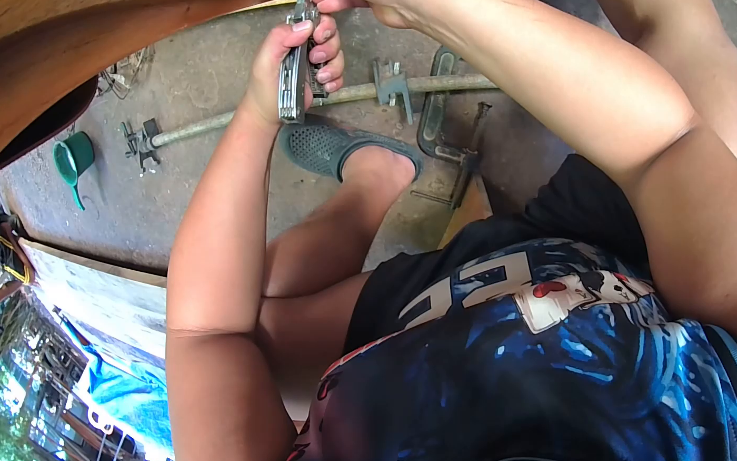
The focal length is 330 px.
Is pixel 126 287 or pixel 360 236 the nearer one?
pixel 360 236

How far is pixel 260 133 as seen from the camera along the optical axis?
286 millimetres

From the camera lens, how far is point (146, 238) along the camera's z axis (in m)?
0.95

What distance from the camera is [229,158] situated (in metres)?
0.27

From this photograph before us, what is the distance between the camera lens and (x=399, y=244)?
0.78 metres

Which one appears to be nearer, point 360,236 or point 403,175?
point 360,236

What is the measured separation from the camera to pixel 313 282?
0.42 metres

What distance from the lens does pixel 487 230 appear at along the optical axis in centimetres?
40.5

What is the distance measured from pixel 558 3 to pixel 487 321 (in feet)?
1.87

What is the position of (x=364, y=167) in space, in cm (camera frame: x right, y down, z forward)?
(-0.8, -10.7, 54.3)

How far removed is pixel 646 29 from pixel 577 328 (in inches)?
12.55

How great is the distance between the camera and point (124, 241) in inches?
39.92

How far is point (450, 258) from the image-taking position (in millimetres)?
406

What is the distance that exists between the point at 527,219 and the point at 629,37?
271 millimetres

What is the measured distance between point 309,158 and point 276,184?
160 millimetres

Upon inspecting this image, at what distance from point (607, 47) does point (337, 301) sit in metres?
0.37

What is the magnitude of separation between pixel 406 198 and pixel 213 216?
0.49 meters

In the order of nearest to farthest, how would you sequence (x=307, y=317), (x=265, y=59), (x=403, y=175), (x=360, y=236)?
(x=265, y=59) < (x=307, y=317) < (x=360, y=236) < (x=403, y=175)

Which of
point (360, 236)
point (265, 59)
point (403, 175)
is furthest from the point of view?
point (403, 175)

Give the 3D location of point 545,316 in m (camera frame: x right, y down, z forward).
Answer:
(0.099, 0.050, 0.160)

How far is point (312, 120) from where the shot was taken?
0.62 m

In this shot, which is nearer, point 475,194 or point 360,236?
point 360,236

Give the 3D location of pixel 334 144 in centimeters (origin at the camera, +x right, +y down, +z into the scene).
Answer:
(-6.3, -15.4, 57.1)
